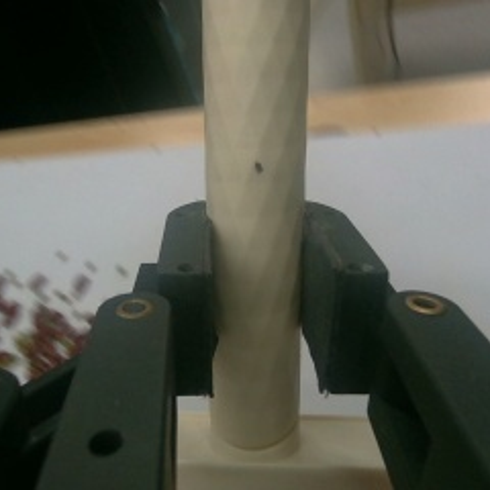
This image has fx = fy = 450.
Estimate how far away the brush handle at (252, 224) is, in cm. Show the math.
Actual size ~ 1.8 cm
Opposite edges: (213, 224), (301, 224)
Size in the image = 301 - 213 = 88 px
Depth = focal length * actual size / size in the image = 450 * 1.8 / 88 = 9.2 cm
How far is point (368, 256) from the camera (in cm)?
8.1
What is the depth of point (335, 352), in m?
0.080
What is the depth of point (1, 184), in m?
0.489
